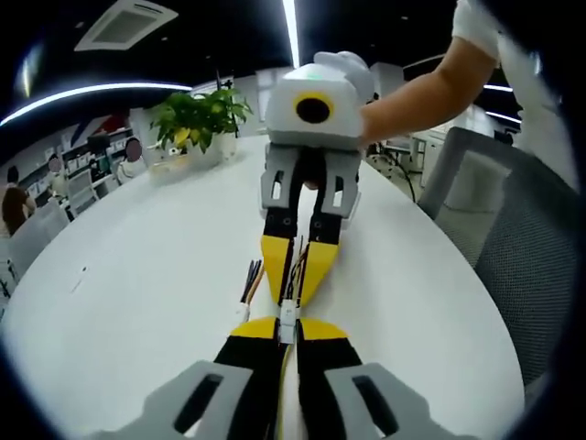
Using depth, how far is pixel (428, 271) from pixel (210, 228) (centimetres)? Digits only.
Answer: 29.0
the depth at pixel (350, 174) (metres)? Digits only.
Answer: 0.148
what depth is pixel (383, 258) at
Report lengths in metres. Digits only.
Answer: 0.192
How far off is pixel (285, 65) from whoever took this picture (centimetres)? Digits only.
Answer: 385.7
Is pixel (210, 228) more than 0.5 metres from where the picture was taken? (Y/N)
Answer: N
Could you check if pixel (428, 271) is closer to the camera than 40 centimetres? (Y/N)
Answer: Y
